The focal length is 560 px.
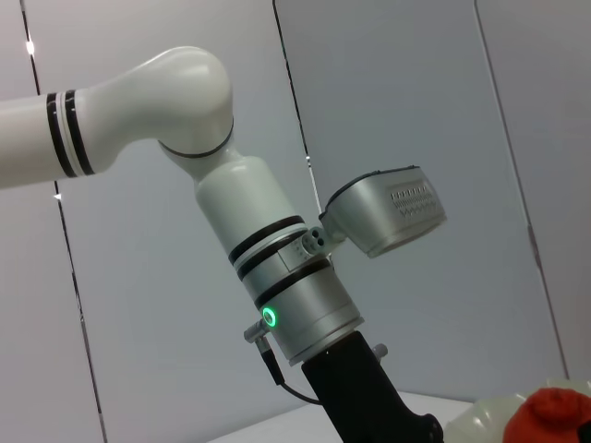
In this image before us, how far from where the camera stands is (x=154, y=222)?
0.85m

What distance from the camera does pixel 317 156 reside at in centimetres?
96.5

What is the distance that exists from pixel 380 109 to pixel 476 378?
39.0cm

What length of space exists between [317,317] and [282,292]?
0.096 feet

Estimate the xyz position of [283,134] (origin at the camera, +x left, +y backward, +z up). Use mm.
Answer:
(31, -971, 154)

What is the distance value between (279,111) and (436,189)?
355 millimetres

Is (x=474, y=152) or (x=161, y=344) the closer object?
(x=474, y=152)

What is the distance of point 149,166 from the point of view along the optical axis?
859mm

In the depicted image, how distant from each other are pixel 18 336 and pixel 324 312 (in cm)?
55.4

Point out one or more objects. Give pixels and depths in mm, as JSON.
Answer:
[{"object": "orange", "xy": [554, 416], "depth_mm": 463}]

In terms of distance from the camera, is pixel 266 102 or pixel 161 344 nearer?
pixel 161 344

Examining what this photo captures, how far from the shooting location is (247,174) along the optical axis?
0.40 m

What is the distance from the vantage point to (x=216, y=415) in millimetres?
850

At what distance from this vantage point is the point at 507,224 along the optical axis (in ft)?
2.13

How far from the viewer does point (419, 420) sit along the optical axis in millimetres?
370

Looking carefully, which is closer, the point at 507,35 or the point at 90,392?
the point at 507,35

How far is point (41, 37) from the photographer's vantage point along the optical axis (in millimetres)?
819

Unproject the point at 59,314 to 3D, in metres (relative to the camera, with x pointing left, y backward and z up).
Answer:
(0.334, -0.778, -0.126)
